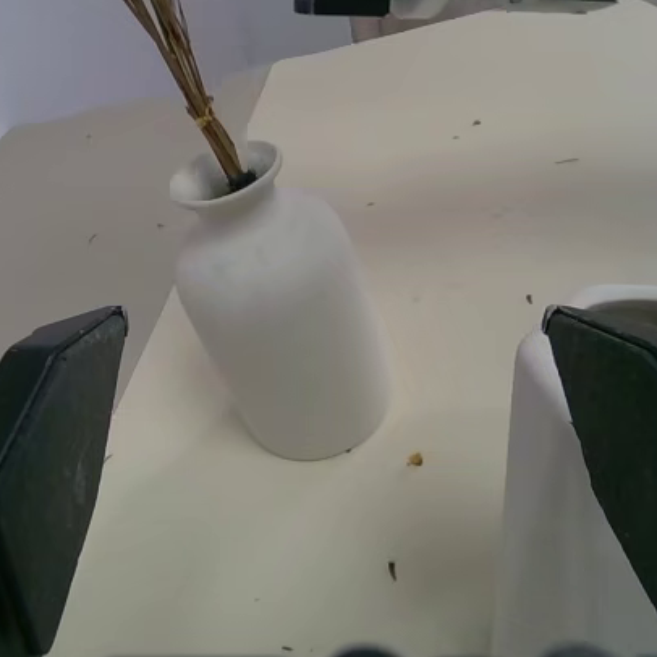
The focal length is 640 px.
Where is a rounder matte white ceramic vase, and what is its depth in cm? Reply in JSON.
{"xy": [271, 287], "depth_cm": 26.4}
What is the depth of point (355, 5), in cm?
20.2
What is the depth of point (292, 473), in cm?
31.4
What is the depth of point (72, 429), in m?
0.078
